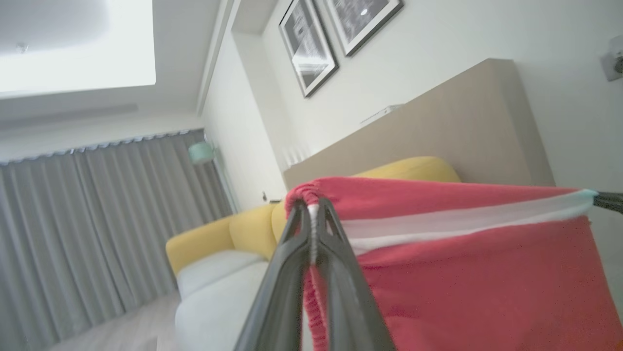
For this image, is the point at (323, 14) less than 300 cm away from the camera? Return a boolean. True
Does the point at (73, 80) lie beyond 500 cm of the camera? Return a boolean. False
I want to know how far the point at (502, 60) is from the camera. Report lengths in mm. About 760 mm.
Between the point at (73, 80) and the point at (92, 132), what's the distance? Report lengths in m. About 0.918 m.
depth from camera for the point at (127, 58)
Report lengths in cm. About 207.2 cm.
